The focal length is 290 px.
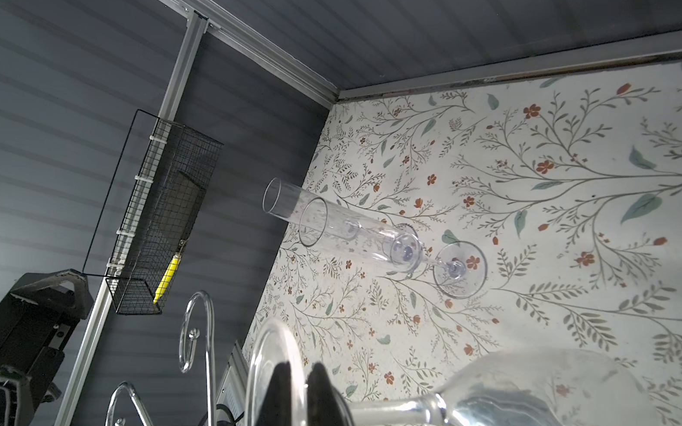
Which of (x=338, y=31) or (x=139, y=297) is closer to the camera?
(x=338, y=31)

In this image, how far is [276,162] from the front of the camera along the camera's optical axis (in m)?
0.80

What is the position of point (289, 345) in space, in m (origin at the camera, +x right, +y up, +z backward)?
(-0.018, -0.042, -0.097)

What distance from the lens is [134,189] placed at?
0.60 meters

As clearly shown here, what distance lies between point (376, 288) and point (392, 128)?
11.50 inches

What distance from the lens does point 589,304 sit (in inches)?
12.46

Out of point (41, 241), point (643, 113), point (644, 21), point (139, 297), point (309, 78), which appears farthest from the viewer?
point (309, 78)

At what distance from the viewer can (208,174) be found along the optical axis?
675 mm

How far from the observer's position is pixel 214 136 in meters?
0.69

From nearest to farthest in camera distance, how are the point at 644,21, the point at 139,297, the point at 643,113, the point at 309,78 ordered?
the point at 643,113
the point at 644,21
the point at 139,297
the point at 309,78

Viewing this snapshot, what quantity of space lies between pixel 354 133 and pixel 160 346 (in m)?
0.73

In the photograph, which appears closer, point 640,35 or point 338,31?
point 640,35

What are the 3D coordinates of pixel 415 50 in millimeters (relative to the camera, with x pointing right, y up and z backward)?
(125, 266, -533)

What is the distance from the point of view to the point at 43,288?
228mm

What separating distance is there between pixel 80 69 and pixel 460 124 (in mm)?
716

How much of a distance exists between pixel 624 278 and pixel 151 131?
78.2 centimetres

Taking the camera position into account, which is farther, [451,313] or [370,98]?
[370,98]

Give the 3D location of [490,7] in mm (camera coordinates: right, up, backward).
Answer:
(182, 240, -392)

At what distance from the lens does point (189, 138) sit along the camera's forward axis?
2.110 ft

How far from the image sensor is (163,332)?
724mm

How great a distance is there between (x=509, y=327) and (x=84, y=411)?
3.104 ft

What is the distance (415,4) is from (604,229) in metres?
0.34

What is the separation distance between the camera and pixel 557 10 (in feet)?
1.22
